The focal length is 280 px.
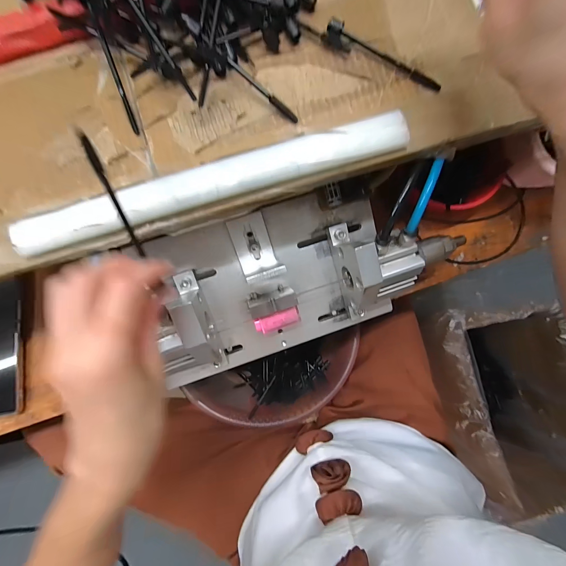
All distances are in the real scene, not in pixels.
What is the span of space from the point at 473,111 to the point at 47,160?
331mm

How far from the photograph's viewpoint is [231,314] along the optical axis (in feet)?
1.03

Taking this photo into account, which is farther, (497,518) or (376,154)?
(497,518)

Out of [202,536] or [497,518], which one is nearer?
[202,536]

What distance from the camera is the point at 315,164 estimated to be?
207 mm

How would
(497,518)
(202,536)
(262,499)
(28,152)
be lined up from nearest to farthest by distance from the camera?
(28,152), (262,499), (202,536), (497,518)

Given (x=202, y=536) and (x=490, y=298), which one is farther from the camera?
(x=490, y=298)

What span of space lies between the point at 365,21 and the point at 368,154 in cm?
11.8

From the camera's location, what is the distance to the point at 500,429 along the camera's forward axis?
2.937ft

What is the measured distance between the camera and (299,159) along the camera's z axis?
0.20m

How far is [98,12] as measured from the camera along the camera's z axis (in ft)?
0.65

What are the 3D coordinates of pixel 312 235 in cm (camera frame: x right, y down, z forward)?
(3.3, -5.2, 30.7)

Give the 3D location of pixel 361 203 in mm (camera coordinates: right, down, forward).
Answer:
(87, -88, 308)

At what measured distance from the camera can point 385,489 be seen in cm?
32.7

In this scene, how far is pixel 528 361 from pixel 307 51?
996mm

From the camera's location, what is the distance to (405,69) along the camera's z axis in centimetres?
22.3

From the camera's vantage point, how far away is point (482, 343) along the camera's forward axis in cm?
94.4

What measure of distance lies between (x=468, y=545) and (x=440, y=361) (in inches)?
20.15

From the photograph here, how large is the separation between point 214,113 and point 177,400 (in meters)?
0.44

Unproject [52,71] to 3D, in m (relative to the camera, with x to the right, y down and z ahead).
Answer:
(-0.177, -0.162, 0.215)

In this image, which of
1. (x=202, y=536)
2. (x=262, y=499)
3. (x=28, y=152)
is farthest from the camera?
(x=202, y=536)

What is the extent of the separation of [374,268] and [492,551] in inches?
8.43

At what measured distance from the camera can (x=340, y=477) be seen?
31.7 centimetres
